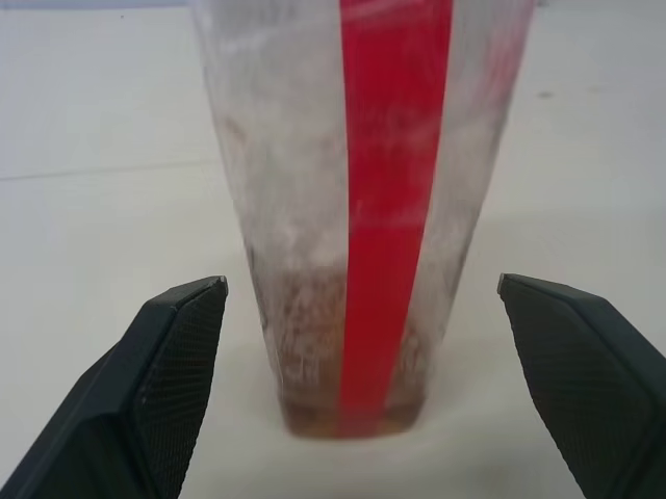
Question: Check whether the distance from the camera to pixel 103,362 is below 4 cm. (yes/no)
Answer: No

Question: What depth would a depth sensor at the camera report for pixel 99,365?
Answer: 6.5 cm

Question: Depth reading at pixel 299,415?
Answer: 11.7 cm

